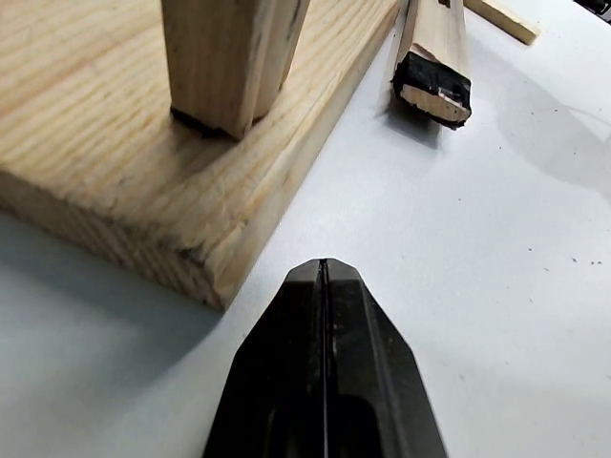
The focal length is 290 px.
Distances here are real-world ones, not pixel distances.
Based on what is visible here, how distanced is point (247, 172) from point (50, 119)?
0.05 metres

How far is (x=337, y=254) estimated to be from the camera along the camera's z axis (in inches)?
4.22

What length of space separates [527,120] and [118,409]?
25.1cm

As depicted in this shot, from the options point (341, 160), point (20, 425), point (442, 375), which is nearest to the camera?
point (20, 425)

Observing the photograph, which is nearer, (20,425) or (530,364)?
(20,425)

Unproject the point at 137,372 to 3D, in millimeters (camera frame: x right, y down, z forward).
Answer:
(-46, 32, 75)

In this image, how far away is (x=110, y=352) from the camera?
75mm

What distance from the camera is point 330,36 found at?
0.429ft

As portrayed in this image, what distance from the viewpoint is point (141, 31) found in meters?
0.10

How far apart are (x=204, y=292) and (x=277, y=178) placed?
0.04 m

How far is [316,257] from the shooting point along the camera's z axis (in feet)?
0.34

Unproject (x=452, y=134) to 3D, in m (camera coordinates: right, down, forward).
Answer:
(0.076, -0.064, 0.162)

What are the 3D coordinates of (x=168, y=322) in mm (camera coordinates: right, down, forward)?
(-42, 21, 83)

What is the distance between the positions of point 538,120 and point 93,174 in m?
0.24

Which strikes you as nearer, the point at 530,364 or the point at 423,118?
the point at 530,364

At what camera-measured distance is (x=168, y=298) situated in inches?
3.32

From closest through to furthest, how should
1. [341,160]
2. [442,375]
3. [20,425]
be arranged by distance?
[20,425]
[442,375]
[341,160]

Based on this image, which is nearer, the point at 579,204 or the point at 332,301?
the point at 332,301

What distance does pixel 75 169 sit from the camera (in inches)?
2.63

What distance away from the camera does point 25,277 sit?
7.8 cm

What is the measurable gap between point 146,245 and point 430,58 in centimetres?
16.5

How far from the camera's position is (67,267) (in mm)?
82

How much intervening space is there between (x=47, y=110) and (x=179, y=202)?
0.138 ft
